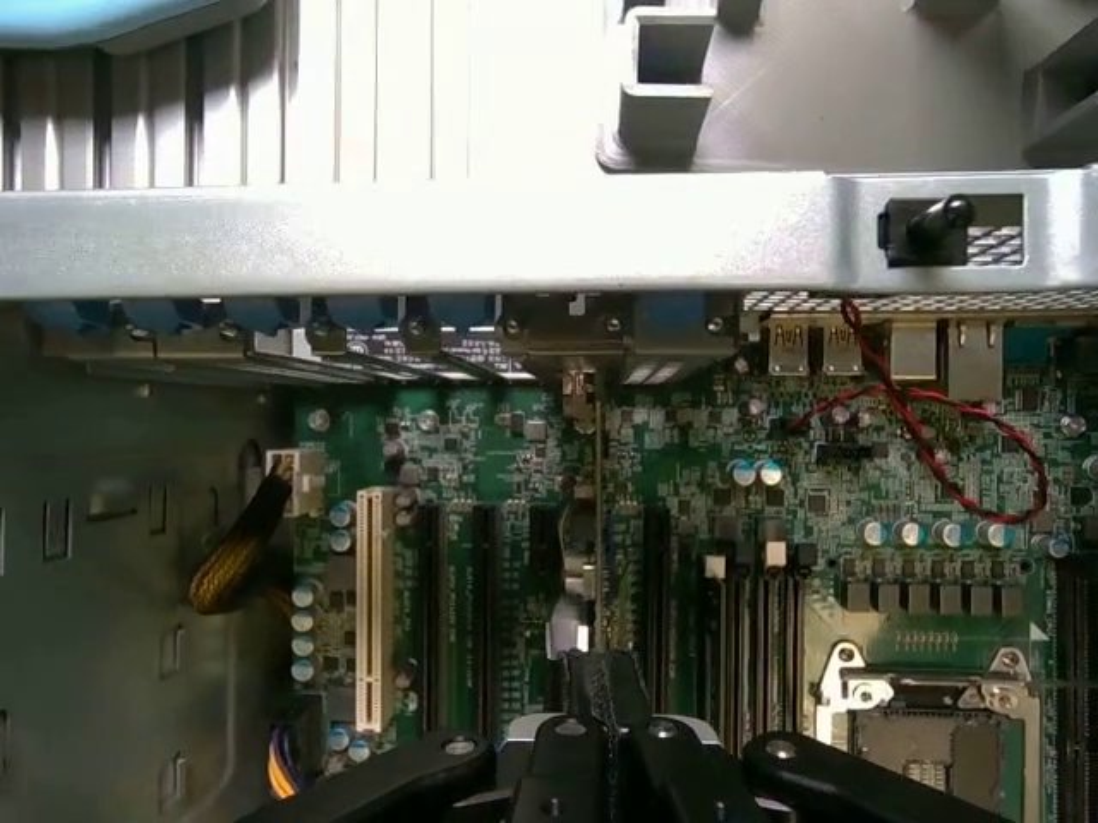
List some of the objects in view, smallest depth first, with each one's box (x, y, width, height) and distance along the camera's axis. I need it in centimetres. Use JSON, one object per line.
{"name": "black yellow power cable", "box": [187, 458, 106, 156], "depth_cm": 18.8}
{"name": "gray plastic part", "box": [618, 7, 97, 156], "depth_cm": 22.5}
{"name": "black memory slot", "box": [1055, 556, 43, 264], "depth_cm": 23.3}
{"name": "black memory slot", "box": [695, 557, 26, 172], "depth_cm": 23.4}
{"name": "green motherboard", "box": [295, 329, 803, 494], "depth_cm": 23.6}
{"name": "black memory slot", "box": [719, 576, 32, 178], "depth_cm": 23.8}
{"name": "black memory slot", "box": [750, 576, 31, 161], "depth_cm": 23.9}
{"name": "black memory slot", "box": [779, 574, 26, 158], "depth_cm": 23.9}
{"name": "white expansion slot", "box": [355, 487, 40, 245], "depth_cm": 24.0}
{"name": "black memory slot", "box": [642, 506, 31, 207], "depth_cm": 24.1}
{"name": "black memory slot", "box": [470, 504, 31, 235], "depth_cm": 24.2}
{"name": "gray plastic part", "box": [1023, 21, 75, 145], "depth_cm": 24.3}
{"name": "black memory slot", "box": [415, 504, 34, 228], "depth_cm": 24.4}
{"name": "gray plastic part", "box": [595, 0, 501, 173], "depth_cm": 25.5}

